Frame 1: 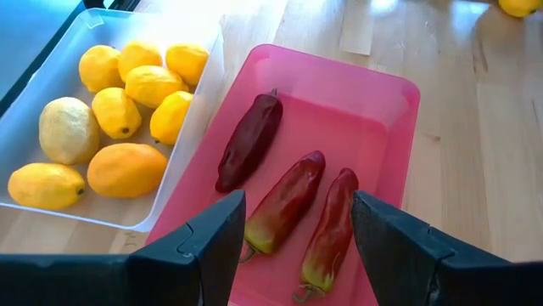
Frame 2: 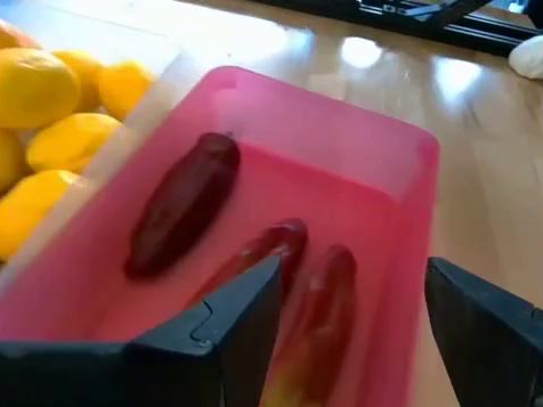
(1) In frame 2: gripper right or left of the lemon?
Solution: right
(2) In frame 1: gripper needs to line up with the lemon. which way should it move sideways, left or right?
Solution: left
